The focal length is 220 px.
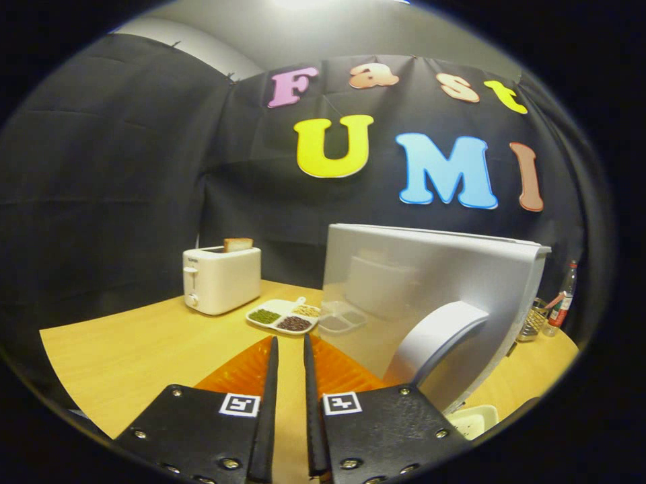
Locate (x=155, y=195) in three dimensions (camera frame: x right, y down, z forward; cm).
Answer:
(-63.6, -21.7, 65.2)

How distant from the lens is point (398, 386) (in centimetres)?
7.0

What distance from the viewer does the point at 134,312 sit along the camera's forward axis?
0.360 metres

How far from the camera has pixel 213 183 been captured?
865 mm

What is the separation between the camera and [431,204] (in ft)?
2.174

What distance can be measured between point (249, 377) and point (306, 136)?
89.6 centimetres

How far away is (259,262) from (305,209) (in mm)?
304

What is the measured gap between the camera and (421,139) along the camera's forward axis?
2.134 ft

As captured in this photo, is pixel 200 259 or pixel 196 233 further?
pixel 196 233

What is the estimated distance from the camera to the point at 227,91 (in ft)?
2.753

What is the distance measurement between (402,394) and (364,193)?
732mm

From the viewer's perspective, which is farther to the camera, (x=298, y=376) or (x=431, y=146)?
(x=431, y=146)

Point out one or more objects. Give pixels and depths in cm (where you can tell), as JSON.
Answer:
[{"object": "orange mat", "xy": [253, 373], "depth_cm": 8.7}, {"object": "toaster", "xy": [221, 279], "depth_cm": 44.9}, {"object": "curved handle", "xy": [438, 335]}, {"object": "sectioned plate", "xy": [283, 315], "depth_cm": 48.1}, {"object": "wooden table", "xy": [124, 349], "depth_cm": 22.0}, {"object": "microwave door", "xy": [428, 295]}]

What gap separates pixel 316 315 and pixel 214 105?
115.8 centimetres

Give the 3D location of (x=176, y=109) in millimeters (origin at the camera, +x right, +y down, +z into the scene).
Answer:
(-597, -684, 622)

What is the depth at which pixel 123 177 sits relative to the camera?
19.97 inches

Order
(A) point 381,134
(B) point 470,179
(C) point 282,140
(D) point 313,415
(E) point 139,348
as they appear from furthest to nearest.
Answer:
(C) point 282,140
(A) point 381,134
(B) point 470,179
(E) point 139,348
(D) point 313,415

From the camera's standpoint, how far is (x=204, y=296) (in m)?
0.429
